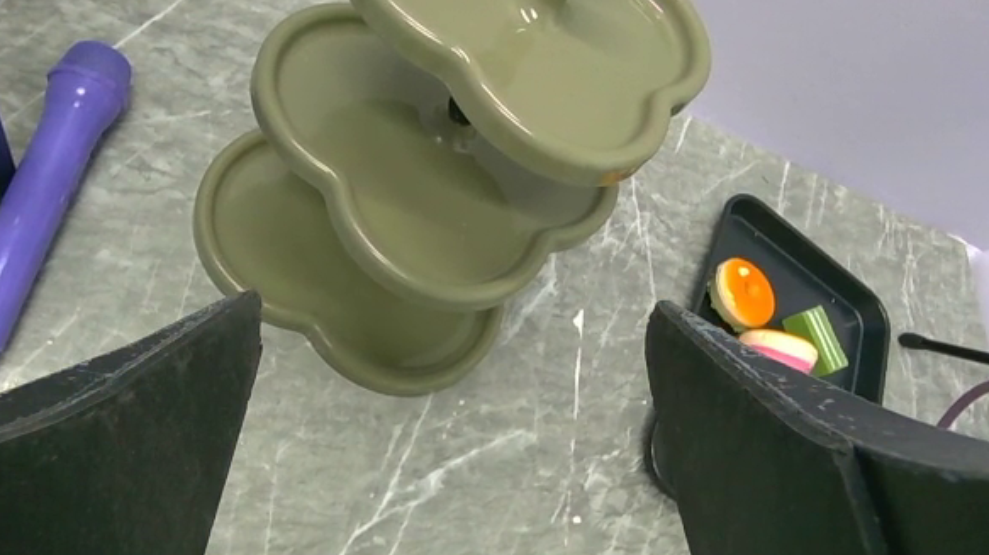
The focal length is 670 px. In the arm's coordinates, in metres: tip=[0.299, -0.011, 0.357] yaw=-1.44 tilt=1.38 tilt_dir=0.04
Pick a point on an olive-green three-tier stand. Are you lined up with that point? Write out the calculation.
Olive-green three-tier stand: at (489, 95)
Spot straight below the gripper: (241, 480)
Gap right in the picture ≈ 0.042 m
Gap up in the picture ≈ 0.126 m
Picture right, in the arm's axes = (cos(yaw), sin(yaw)) = (cos(-1.44), sin(-1.44)) = (0.130, -0.991)
Picture up, in the arm's axes = (-sin(yaw), cos(yaw)) = (0.991, 0.130)
Move = gap right × picture right + gap up × picture up = 0.042 × (0.130, -0.991) + 0.126 × (0.991, 0.130) = (0.130, -0.025) m
Target = tip + move = (0.299, -0.011) + (0.130, -0.025) = (0.429, -0.036) m
Length of the move = √(0.130² + (-0.025)²) = 0.132 m
Lined up (within 0.02 m)? 0.132 ≥ 0.02, so no
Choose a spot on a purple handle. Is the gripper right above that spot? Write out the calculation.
Purple handle: at (90, 78)
Spot straight below the gripper: (241, 480)
Gap right in the picture ≈ -0.146 m
Gap up in the picture ≈ 0.237 m
Picture right, in the arm's axes = (cos(yaw), sin(yaw)) = (cos(-1.44), sin(-1.44)) = (0.130, -0.991)
Picture up, in the arm's axes = (-sin(yaw), cos(yaw)) = (0.991, 0.130)
Move = gap right × picture right + gap up × picture up = -0.146 × (0.130, -0.991) + 0.237 × (0.991, 0.130) = (0.216, 0.175) m
Target = tip + move = (0.299, -0.011) + (0.216, 0.175) = (0.515, 0.164) m
Length of the move = √(0.216² + 0.175²) = 0.278 m
Lined up (within 0.02 m)? 0.278 ≥ 0.02, so no
